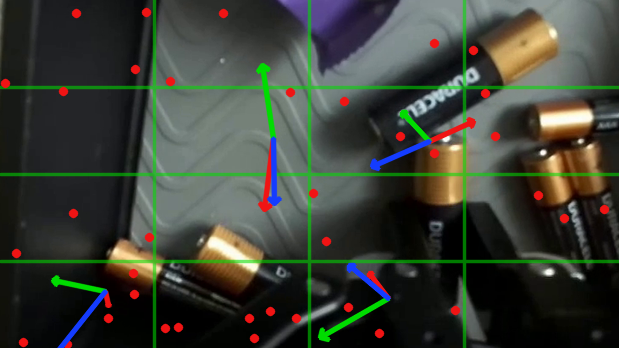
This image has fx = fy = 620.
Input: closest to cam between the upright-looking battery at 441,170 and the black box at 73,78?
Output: the black box
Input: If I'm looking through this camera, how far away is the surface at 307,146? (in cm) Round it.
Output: approximately 17 cm
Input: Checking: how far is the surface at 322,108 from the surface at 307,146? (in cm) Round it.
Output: approximately 1 cm
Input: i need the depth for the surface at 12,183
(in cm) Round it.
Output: approximately 12 cm
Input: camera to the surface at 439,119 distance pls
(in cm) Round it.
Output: approximately 16 cm
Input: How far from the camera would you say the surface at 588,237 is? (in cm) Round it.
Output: approximately 17 cm
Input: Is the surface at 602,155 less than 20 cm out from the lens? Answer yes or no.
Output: yes
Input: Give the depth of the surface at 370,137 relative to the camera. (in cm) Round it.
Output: approximately 17 cm
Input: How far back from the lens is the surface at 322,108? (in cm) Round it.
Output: approximately 17 cm
